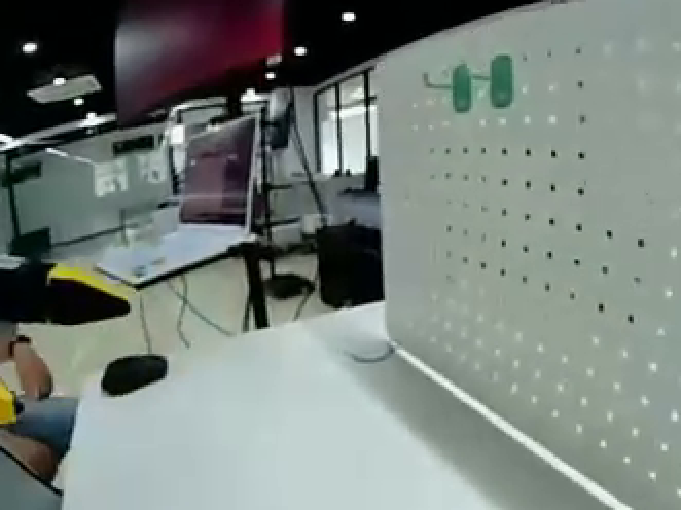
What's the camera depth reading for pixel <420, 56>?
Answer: 41 centimetres
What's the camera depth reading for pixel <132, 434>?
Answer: 41 centimetres
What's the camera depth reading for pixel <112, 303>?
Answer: 19 centimetres
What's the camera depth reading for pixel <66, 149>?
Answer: 513 centimetres
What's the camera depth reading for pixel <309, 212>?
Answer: 507 centimetres
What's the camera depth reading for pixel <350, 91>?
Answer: 547 centimetres
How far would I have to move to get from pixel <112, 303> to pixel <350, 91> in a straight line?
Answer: 572 centimetres
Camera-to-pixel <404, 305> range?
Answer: 52 centimetres
